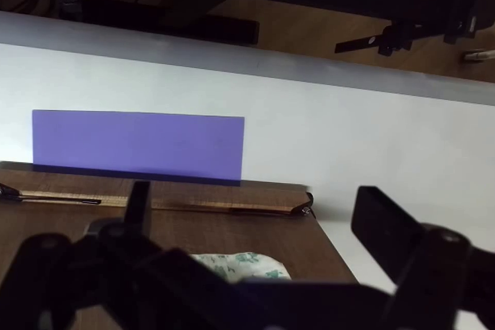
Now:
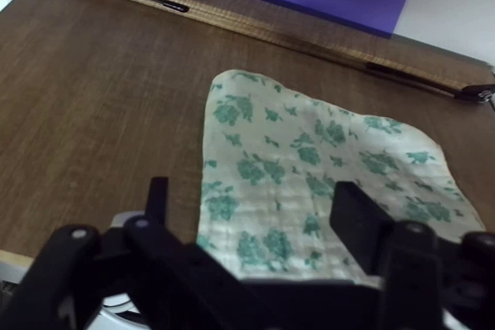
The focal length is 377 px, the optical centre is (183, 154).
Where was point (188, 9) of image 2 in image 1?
[100, 201]
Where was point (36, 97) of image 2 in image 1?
hidden
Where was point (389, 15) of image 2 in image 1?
[235, 169]
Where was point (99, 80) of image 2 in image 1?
hidden
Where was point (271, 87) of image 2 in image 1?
hidden
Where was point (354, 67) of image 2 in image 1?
[222, 212]
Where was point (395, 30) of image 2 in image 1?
[242, 177]
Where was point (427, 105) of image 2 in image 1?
[273, 227]
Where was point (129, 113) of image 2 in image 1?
hidden
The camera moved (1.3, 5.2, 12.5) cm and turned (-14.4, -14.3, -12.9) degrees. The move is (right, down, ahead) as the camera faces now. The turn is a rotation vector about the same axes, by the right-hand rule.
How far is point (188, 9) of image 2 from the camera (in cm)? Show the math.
In image 1: (100, 201)
Lens distortion: small
Corrected for the turn = (100, 201) rotated by (14.4, 14.3, 12.9) degrees = (197, 97)
Shift in y = 97 - 9 = 88 px
Pixels from centre = 97 - 154 = -57 px
Depth = (focal length × move down - pixels from centre × move ahead) / shift = (377 × 5.2 - (-57) × 12.5) / 88 = (1960.4 - (-712.5)) / 88 = 2672.9 / 88 = 30.4 cm
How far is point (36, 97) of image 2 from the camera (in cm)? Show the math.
In image 1: hidden, so can't triangulate
Depth ≈ 21.4 cm
